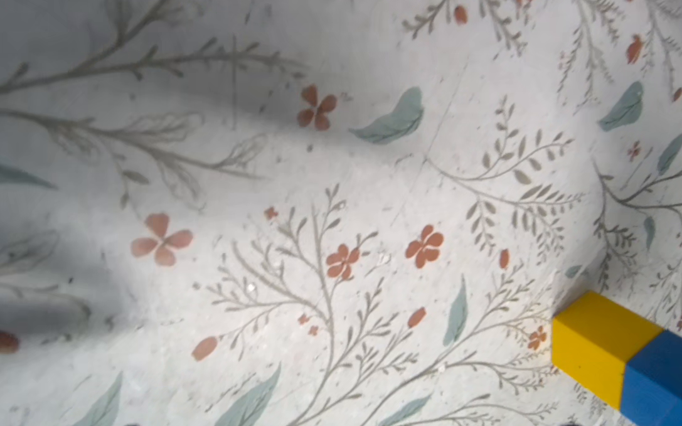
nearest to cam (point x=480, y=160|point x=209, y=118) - point x=209, y=118
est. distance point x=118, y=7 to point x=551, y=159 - 6.6 in
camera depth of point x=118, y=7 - 3.7 in
